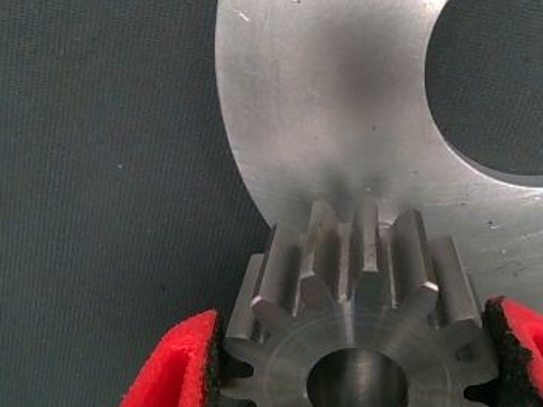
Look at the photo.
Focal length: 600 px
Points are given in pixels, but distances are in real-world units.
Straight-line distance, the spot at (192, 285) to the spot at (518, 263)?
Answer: Roughly 78 millimeters in a straight line.
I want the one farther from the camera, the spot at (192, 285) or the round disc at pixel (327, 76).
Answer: The farther one is the spot at (192, 285).
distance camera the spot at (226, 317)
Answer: The camera is 155 millimeters from the spot at (226, 317).
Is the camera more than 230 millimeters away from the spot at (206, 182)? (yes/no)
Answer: no
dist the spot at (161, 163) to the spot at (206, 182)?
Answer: About 11 millimeters.
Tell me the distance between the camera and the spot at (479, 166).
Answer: It's about 128 millimeters away.
